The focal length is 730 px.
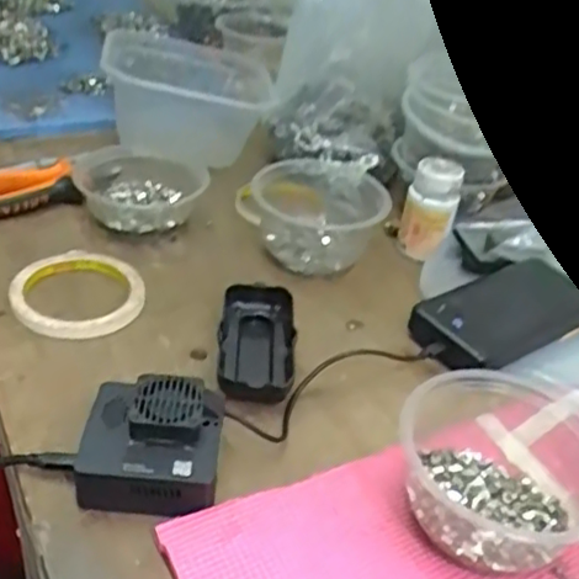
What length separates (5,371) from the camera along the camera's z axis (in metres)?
0.479

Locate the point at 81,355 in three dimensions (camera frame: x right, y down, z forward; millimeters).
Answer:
(-144, 46, 503)

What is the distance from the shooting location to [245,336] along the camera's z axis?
551 mm

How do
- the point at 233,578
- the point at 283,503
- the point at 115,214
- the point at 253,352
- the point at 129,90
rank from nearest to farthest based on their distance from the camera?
the point at 233,578
the point at 283,503
the point at 253,352
the point at 115,214
the point at 129,90

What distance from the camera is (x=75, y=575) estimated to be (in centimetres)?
37.2

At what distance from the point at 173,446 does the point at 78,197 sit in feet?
1.047

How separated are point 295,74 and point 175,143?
0.462 ft

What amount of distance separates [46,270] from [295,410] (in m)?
0.229

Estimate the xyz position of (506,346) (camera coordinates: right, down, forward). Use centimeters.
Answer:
(16.3, 4.3, 55.1)

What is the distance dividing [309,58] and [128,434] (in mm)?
463

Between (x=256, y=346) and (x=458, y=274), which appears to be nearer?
(x=256, y=346)

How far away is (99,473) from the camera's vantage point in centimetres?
39.3

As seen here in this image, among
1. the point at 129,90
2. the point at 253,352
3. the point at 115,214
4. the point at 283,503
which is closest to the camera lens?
the point at 283,503

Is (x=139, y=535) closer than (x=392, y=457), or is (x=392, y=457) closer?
(x=139, y=535)

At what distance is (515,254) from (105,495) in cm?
40.1

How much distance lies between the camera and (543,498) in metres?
0.420

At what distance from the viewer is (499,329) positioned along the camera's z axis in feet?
1.830

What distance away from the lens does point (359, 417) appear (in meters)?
0.493

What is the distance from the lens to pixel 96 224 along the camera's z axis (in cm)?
62.4

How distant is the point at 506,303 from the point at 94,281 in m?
0.324

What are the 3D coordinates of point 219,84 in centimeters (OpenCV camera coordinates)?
(-7.7, -22.7, 81.2)

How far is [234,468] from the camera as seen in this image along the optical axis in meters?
0.435

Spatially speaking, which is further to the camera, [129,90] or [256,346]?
[129,90]
